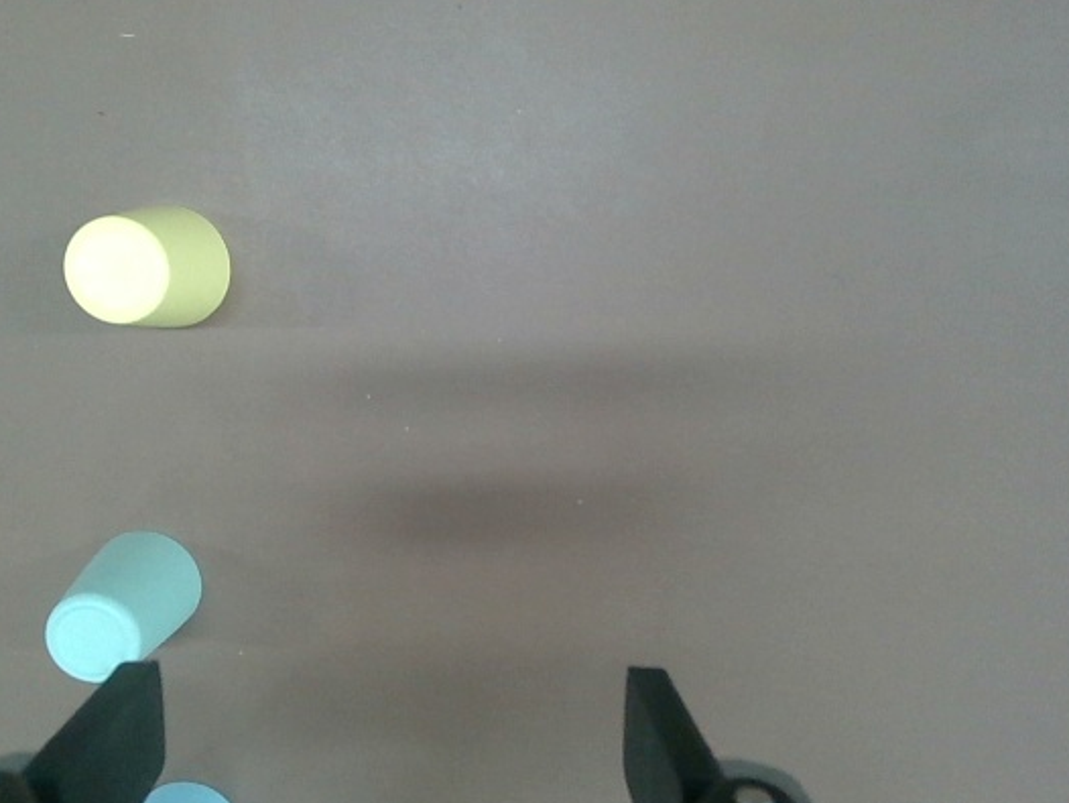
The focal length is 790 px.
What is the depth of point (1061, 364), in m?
0.500
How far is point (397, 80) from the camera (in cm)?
47.4
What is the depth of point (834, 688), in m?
0.543
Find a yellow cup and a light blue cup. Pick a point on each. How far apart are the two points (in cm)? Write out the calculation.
Yellow cup: pixel (145, 267), depth ≈ 41.1 cm
Light blue cup: pixel (135, 592), depth ≈ 46.8 cm
Difference in the image plane ≈ 18.7 cm
Depth difference = 46.8 − 41.1 = 5.7 cm
Total distance = √(difference in the image plane² + depth difference²) = √(18.7² + 5.7²) = 19.5 cm
